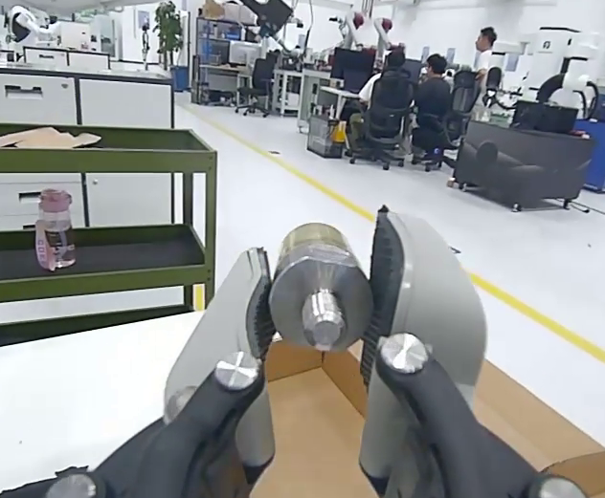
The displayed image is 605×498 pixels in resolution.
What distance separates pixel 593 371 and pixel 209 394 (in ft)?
6.39

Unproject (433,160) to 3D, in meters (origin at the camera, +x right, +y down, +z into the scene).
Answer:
(1.286, -0.908, 4.567)

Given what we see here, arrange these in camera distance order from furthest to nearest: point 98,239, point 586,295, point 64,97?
point 586,295 > point 64,97 > point 98,239

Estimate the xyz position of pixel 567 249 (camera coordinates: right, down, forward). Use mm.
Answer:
(1636, 5, 2728)

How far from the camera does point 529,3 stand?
16.298ft

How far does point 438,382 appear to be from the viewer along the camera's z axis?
8.3 cm

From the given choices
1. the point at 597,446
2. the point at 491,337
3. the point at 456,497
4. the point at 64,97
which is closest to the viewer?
the point at 456,497

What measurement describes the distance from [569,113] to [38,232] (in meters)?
3.53

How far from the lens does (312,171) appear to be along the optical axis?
3.94 m

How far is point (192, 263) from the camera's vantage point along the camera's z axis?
1.33 metres

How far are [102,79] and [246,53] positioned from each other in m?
4.69

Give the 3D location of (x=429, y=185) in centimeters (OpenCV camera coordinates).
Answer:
(105.1, -54.3, 385.7)

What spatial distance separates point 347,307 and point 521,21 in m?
6.19

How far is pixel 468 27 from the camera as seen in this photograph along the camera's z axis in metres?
5.62

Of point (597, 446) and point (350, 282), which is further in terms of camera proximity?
point (597, 446)

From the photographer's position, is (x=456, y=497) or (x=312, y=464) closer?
(x=456, y=497)

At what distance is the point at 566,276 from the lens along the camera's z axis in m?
2.37

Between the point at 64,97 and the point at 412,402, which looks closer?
the point at 412,402

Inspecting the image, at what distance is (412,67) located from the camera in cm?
454.3

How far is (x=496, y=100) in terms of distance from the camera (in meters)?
3.84

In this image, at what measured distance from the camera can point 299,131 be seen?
5630 mm

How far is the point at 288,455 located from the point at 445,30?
21.207 ft

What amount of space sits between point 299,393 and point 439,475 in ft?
1.85
